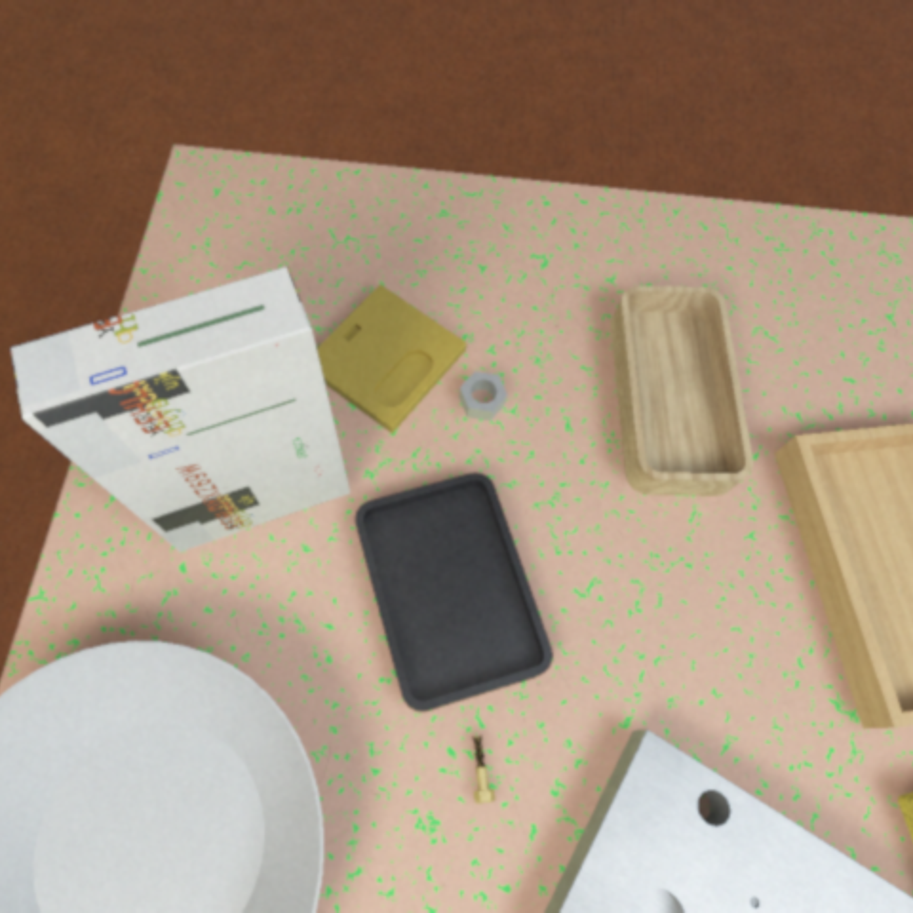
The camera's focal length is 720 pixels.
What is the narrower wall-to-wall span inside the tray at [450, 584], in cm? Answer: ~7 centimetres
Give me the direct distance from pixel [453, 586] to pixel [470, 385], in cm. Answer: ~12 centimetres
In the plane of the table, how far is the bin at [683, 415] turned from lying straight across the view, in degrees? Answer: ~90 deg
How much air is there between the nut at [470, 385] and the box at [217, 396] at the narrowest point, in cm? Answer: ~8 centimetres
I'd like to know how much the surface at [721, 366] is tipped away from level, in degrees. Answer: ~86 deg
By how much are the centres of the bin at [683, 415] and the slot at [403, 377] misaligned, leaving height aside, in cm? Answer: ~17 centimetres
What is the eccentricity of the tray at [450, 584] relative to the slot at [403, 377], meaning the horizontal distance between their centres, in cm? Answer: ~13 centimetres
